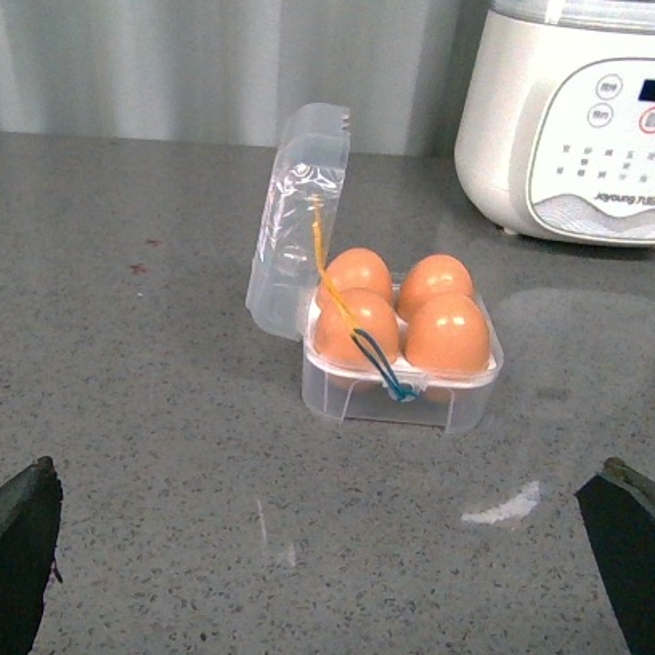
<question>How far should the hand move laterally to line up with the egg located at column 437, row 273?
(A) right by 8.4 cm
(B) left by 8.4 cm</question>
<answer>A</answer>
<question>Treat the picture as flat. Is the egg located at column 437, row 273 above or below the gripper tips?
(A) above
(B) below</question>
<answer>A</answer>
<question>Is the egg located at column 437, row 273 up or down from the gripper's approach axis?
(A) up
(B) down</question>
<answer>B</answer>
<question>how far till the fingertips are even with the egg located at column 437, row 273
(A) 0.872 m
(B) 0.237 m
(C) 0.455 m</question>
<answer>B</answer>
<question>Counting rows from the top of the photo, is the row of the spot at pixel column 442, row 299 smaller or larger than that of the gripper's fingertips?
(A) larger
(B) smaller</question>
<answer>B</answer>
